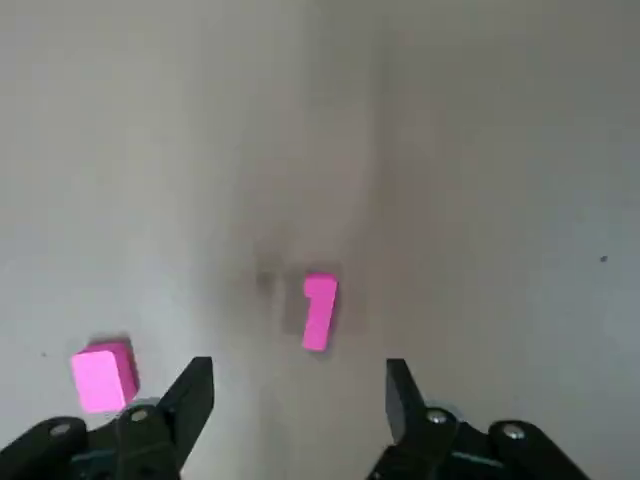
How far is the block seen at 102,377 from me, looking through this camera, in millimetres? Roughly 197 millimetres from the viewpoint.
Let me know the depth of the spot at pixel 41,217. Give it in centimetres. It's roughly 19.7 centimetres from the lens.
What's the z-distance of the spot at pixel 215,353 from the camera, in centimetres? Approximately 20.6 centimetres.
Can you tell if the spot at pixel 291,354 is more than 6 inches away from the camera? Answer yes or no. Yes.
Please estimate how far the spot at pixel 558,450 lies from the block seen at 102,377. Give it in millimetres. It's about 200 millimetres.
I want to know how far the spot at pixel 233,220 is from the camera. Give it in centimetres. About 19.4 centimetres from the camera.
